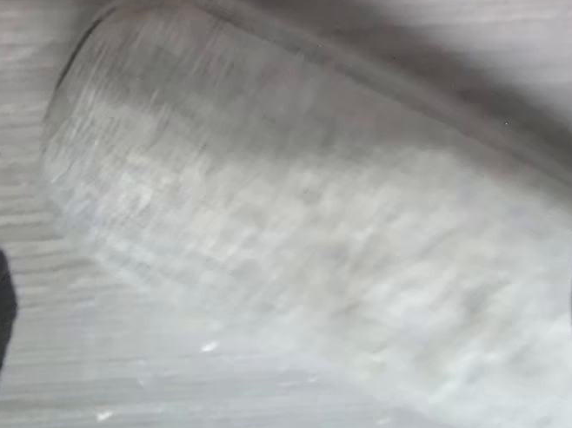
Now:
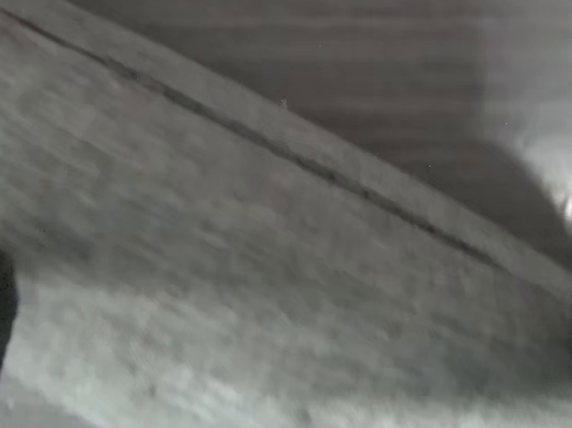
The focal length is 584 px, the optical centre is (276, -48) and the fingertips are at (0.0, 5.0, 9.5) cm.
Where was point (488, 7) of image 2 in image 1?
[552, 1]
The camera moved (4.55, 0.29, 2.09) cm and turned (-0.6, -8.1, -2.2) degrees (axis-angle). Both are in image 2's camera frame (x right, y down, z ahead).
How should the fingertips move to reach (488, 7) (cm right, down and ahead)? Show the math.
In image 1: (552, 1)
Lens distortion: small
With the camera's turn undone = (552, 1) rotated by (0.6, 8.1, 2.2) degrees = (658, 12)
Parallax in x = 658 - 488 = 170 px
Pixels from centre = 658 - 276 = 382 px
Depth = (focal length * move right - pixels from centre * move ahead) / parallax = (584 * 4.55 - 382 * 2.09) / 170 = (2657.2 - 798.38) / 170 = 1858.82 / 170 = 10.9 cm
Right of the camera = (x - centre x) * depth / focal length = (488 - 276) * 10.9 / 584 = 4.0 cm
Down from the camera = (y - centre y) * depth / focal length = (7 - (-48)) * 10.9 / 584 = 1.0 cm
Offset = (right, down, depth) - fingertips = (4.0, 1.0, 10.9) - (0.0, 5.0, 9.5) = (4.0, -4.0, 1.4) cm
Is that point where the fingertips would close? no
